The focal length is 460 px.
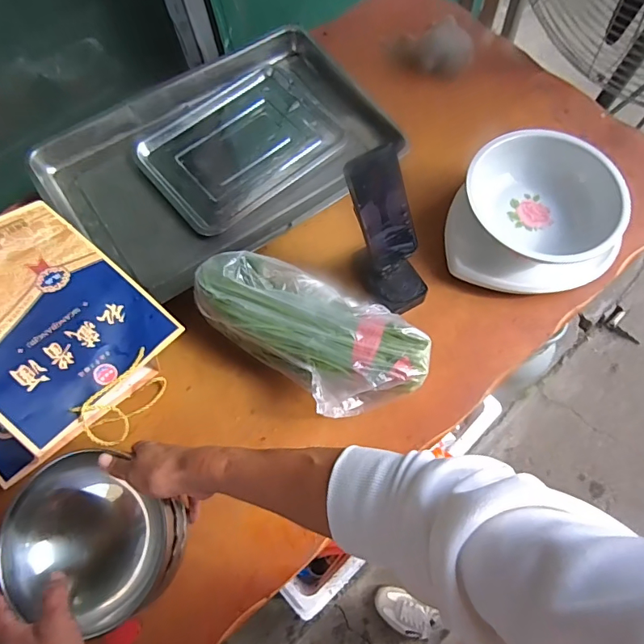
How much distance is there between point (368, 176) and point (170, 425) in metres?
0.456

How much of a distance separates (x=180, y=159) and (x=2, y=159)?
3.027 feet

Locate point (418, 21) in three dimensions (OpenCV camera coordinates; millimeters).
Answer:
(214, -663, 1005)

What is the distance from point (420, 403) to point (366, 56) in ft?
2.583

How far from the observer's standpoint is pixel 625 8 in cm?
79.2

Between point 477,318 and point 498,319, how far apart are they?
0.108ft

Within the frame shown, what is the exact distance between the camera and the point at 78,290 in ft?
2.166

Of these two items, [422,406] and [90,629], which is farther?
[422,406]

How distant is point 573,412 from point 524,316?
3.065ft

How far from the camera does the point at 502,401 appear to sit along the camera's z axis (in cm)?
147.2

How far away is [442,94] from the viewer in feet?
3.213

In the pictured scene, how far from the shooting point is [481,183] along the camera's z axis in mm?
720

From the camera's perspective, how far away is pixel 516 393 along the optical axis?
1.482 meters

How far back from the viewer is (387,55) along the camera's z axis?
100.7cm

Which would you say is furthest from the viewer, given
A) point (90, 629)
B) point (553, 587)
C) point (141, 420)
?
point (141, 420)

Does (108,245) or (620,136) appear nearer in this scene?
(108,245)

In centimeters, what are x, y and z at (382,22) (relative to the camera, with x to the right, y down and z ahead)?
(13.5, -66.7, 101.4)

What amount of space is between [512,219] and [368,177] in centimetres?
31.0

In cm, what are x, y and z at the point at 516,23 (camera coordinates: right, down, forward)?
(61.0, -93.5, 142.6)

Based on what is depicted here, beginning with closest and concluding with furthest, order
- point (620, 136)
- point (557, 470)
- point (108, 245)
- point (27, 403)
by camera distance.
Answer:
point (27, 403), point (108, 245), point (620, 136), point (557, 470)

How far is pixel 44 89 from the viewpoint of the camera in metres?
1.454

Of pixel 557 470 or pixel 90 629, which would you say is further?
pixel 557 470

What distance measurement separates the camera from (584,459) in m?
1.456
